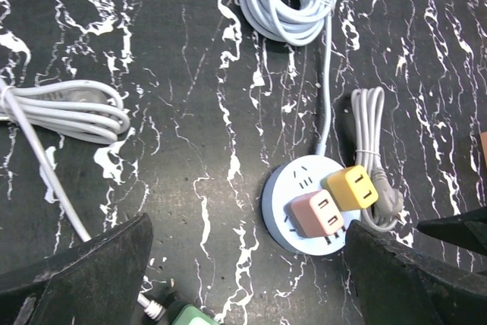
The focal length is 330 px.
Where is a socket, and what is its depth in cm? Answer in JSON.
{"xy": [296, 178], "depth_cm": 34.8}
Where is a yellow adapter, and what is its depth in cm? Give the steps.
Location: (347, 184)
Edges: (340, 170), (360, 209)
Size in pixels = √((360 − 340)² + (209 − 170)²) = 44 px
Real size ≈ 4.2 cm
Depth = focal length × real size / size in pixels = 330 × 4.2 / 44 = 31.5 cm
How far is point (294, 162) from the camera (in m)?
0.351
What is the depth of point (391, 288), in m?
0.099
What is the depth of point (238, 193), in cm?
35.6
